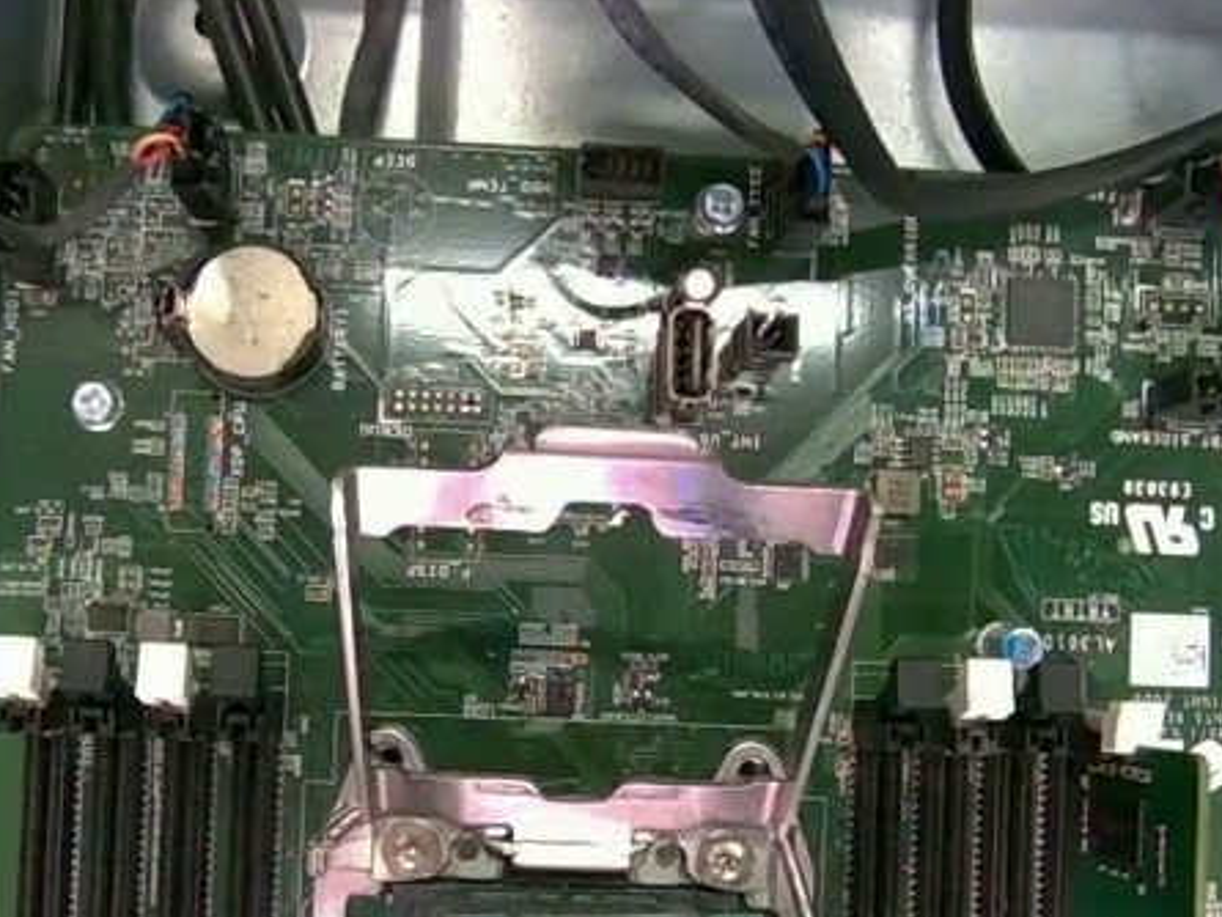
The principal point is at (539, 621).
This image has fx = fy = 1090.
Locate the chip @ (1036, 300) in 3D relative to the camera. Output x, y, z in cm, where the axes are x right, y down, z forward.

7.8, -5.1, 17.1

